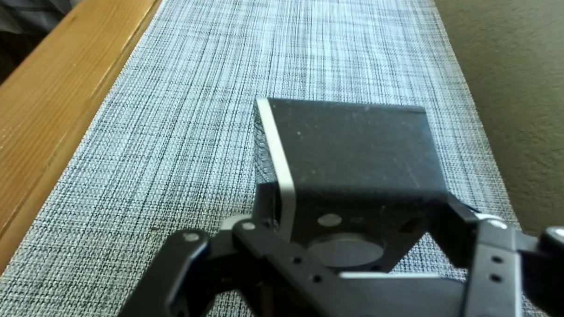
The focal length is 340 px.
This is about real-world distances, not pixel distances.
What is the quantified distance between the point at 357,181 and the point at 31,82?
11.67 inches

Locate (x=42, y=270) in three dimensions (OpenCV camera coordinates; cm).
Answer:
(-13.9, 6.5, 20.0)

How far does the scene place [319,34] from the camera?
371 mm

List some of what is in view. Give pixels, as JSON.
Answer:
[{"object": "wall", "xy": [521, 83]}]

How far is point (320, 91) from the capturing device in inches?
12.32

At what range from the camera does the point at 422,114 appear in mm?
161

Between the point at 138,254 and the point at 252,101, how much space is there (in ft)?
0.506

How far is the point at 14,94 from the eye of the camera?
282 mm

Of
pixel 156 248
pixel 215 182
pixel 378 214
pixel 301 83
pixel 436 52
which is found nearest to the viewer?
pixel 378 214

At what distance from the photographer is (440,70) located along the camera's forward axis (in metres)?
0.346

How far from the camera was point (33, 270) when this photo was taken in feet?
0.654

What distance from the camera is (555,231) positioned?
11.3 centimetres

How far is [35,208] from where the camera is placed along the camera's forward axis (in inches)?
8.79

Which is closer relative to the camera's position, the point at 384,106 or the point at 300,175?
the point at 300,175

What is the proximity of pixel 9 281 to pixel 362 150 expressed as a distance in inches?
8.20

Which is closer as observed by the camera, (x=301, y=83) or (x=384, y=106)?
(x=384, y=106)

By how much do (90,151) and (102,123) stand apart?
0.092ft

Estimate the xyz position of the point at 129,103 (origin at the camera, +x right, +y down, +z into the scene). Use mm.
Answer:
(-127, -46, 286)
